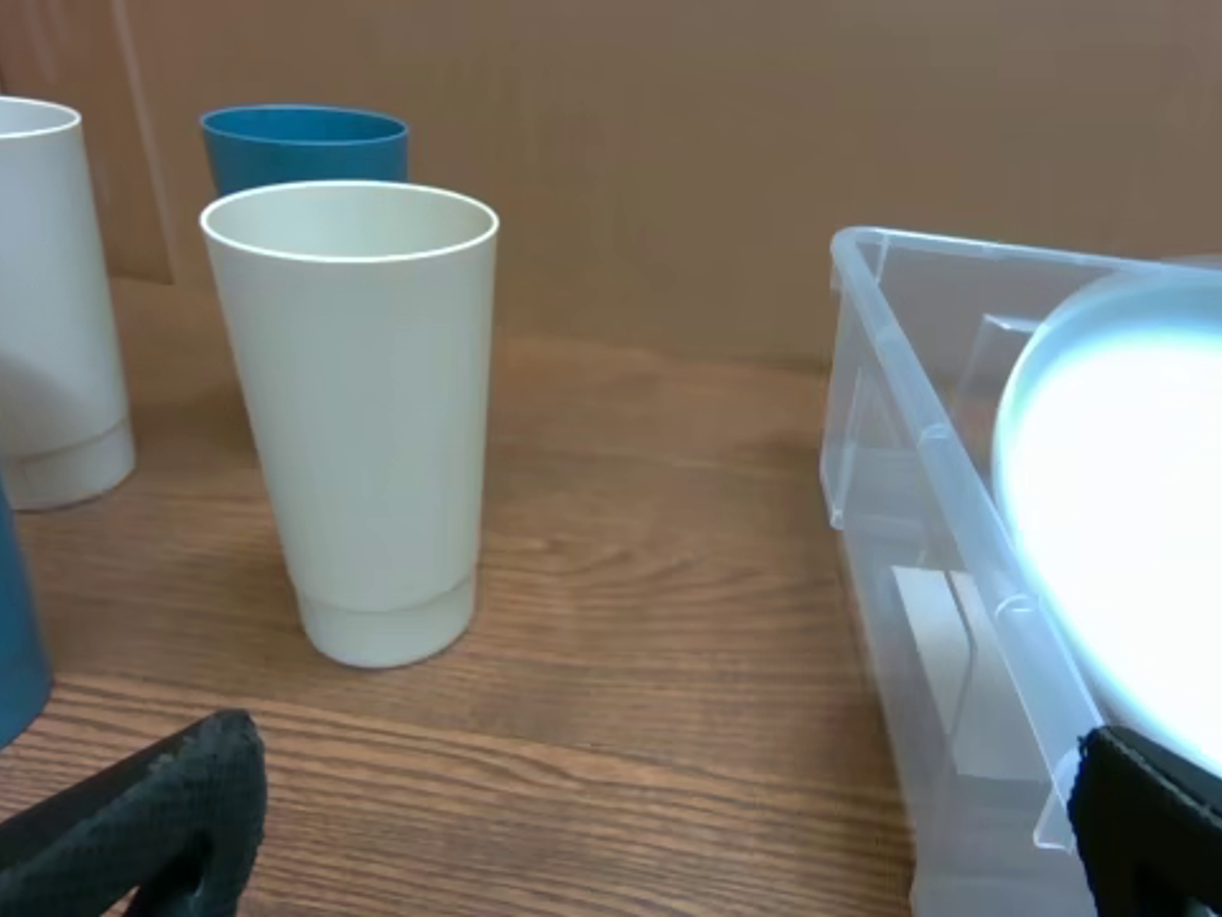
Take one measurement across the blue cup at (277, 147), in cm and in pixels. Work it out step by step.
True size ≈ 8.2 cm
Edges: (209, 152), (404, 138)
Apparent size = √((404 − 209)² + (152 − 138)²) = 196 px
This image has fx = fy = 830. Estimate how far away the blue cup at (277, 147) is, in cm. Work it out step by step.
Distance = focal length × true size ÷ apparent size = 830 × 8.2 ÷ 196 = 34.7 cm
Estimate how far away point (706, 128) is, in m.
0.537
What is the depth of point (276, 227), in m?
0.280
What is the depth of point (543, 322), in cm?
61.9
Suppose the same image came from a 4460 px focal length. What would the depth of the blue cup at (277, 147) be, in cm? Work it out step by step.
Distance = focal length × true size ÷ apparent size = 4460 × 8.2 ÷ 196 = 186.6 cm
